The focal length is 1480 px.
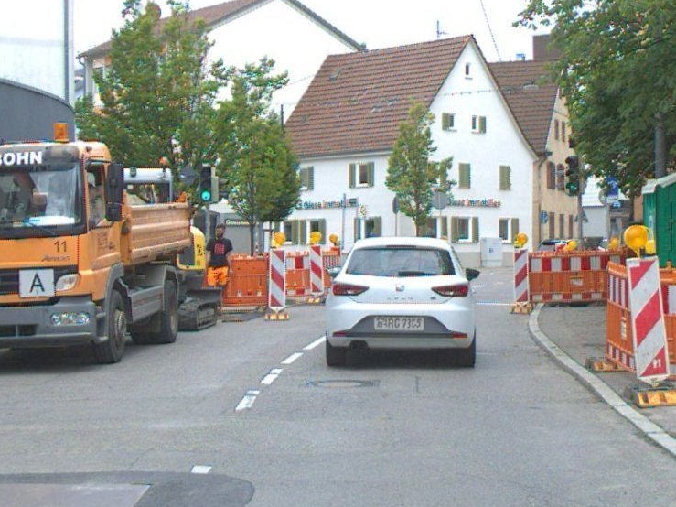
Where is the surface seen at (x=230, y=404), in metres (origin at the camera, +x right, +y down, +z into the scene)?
(-0.95, 1.28, 13.19)

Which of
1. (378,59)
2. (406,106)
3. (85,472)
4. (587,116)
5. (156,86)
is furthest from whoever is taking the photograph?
(378,59)

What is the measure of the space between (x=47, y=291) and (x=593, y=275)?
2129 centimetres

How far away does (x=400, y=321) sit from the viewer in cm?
1609

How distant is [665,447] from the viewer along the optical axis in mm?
10781

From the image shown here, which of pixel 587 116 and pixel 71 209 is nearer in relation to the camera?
pixel 71 209

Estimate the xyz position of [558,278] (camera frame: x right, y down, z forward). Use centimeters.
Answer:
(525, 58, 3509)

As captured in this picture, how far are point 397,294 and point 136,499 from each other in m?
7.87

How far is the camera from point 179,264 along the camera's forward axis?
22.2 m

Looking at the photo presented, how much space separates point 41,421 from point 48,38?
30.1 metres

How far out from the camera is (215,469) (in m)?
9.63

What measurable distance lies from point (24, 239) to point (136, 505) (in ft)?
29.2

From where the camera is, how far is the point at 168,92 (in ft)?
139

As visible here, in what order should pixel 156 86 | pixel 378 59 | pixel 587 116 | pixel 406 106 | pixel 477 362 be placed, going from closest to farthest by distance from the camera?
pixel 477 362 < pixel 587 116 < pixel 156 86 < pixel 406 106 < pixel 378 59

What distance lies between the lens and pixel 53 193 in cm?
1808

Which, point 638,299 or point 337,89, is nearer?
point 638,299

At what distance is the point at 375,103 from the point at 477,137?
5.30 meters

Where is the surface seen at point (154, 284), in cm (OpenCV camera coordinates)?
(-257, 41, 2076)

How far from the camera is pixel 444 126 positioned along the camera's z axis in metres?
70.7

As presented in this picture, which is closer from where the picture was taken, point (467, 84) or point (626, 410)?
point (626, 410)

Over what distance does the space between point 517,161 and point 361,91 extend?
856 centimetres

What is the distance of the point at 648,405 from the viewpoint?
43.0 feet

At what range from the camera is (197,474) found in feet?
30.6
